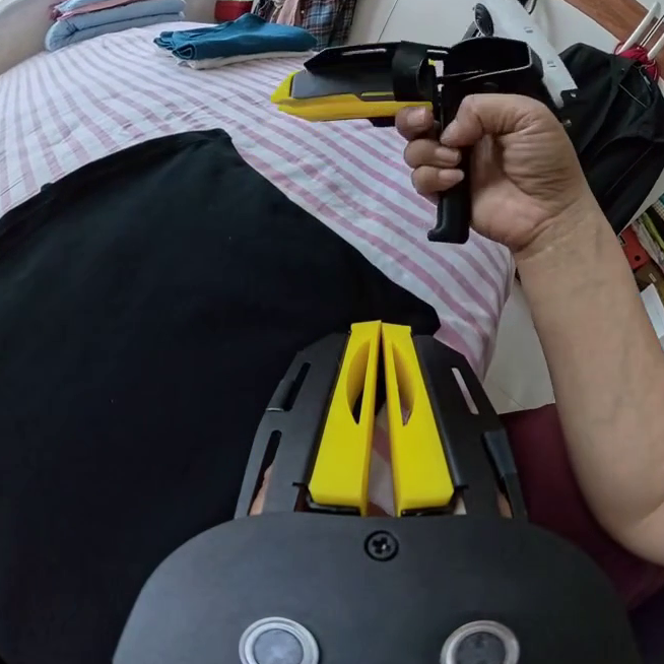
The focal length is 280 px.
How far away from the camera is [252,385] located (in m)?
0.190

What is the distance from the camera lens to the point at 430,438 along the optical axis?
0.073 meters

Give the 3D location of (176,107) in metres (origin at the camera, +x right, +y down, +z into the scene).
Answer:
(-0.292, -0.387, 0.371)

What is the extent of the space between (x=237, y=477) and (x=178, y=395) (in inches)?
2.64

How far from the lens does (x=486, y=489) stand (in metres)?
0.058

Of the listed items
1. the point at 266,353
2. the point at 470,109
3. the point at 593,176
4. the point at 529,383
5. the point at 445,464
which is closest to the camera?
the point at 445,464

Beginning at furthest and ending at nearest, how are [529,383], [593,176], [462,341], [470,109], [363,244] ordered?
[529,383] > [593,176] > [363,244] > [462,341] > [470,109]

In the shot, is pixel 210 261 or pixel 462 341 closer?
pixel 210 261

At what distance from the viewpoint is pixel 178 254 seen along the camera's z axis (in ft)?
0.739

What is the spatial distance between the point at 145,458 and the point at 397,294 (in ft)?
0.739

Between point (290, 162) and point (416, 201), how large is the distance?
0.182m

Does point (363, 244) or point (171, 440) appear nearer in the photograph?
point (171, 440)

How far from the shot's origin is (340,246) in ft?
0.807

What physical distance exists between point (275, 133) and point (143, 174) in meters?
0.214

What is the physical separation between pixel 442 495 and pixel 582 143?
5.107 ft

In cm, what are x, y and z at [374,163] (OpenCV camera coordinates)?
(5.8, -25.6, 38.8)

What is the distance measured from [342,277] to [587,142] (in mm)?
1452

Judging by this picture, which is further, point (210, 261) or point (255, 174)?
point (255, 174)

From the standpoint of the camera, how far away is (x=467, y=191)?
17.3 cm

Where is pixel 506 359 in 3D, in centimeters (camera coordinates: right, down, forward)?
(93.0, 15.6, 134.6)

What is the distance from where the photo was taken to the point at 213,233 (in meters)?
0.240

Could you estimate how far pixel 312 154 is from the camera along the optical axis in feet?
1.189

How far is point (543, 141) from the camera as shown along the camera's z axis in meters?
0.112
